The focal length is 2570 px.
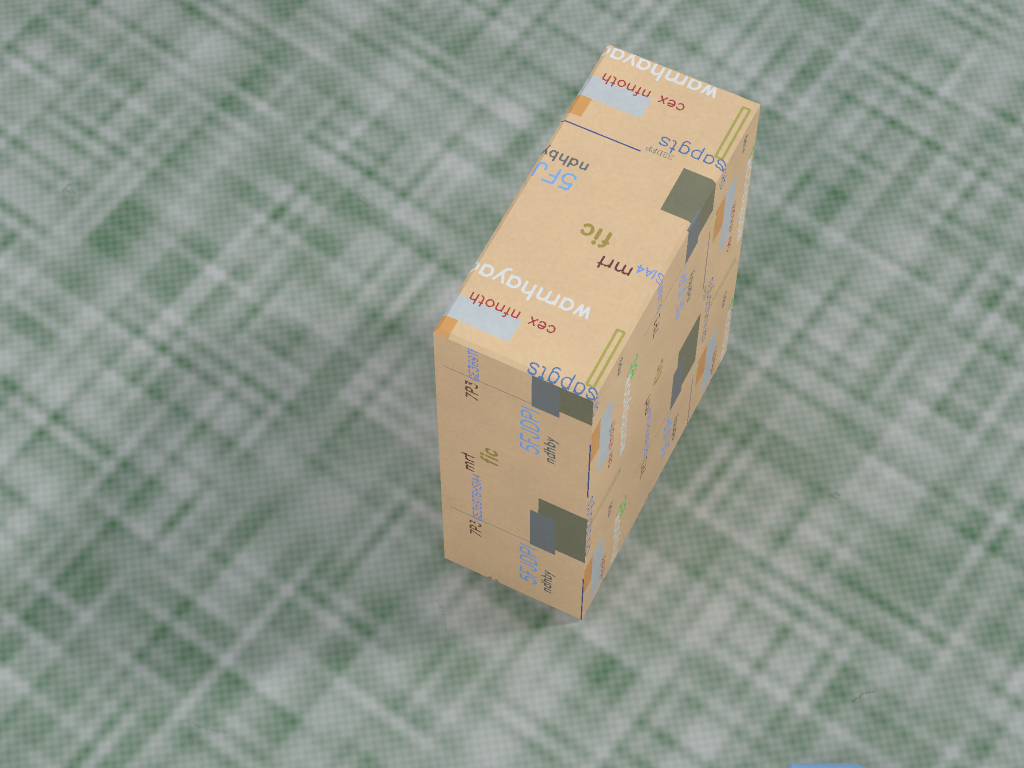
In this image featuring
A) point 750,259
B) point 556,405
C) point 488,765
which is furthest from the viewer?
point 750,259

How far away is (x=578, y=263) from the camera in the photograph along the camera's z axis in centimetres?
45.2

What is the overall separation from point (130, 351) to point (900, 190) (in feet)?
0.56

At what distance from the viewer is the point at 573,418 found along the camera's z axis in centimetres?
44.7

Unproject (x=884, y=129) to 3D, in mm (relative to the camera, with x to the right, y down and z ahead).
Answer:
(83, -57, 576)

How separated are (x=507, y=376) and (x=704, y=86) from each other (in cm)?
6.9

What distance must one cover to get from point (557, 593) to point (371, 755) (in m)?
0.05

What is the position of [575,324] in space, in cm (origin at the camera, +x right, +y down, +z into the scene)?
(1.1, -1.0, 44.5)

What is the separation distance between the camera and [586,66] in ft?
1.92

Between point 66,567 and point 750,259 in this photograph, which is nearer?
point 66,567

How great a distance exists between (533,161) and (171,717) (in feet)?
0.50

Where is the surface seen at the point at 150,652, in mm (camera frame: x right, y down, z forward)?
(-72, 53, 511)

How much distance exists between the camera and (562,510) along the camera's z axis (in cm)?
47.8

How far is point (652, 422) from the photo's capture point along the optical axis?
498mm

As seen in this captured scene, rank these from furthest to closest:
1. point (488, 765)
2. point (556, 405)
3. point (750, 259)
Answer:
point (750, 259), point (488, 765), point (556, 405)

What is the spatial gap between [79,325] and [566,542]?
12.7cm

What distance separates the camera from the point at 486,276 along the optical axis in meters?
0.45

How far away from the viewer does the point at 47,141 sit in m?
0.57

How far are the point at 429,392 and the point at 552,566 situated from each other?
5.9 cm

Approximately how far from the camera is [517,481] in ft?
1.56

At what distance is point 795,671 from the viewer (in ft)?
1.67

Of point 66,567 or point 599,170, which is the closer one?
point 599,170
